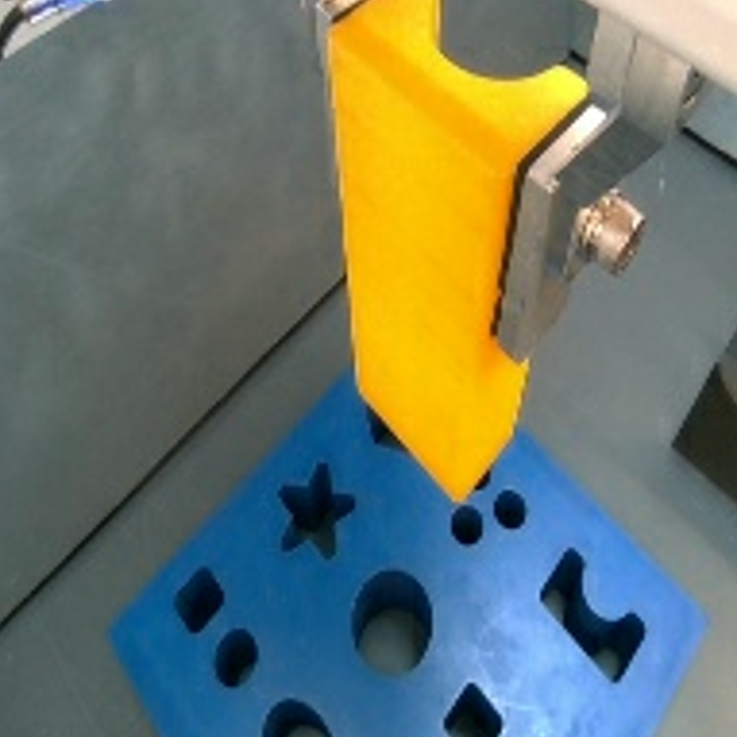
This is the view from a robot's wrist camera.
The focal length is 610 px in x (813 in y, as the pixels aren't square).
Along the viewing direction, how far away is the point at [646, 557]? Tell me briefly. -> Depth: 32.5 centimeters.
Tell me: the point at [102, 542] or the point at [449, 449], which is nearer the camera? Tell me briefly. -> Going with the point at [449, 449].
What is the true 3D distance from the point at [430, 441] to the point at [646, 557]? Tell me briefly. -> It comes to 21.2 centimeters.
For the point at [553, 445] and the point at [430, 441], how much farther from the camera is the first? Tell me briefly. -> 24.0 centimeters.
